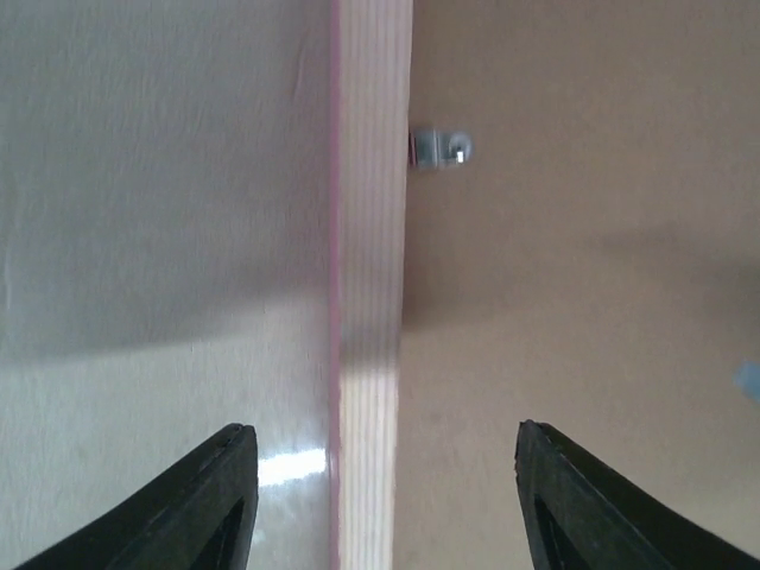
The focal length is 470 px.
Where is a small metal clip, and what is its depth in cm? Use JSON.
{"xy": [441, 147], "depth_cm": 11.2}
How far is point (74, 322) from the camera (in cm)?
11.3
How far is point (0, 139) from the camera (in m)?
0.102
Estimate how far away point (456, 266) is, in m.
0.120
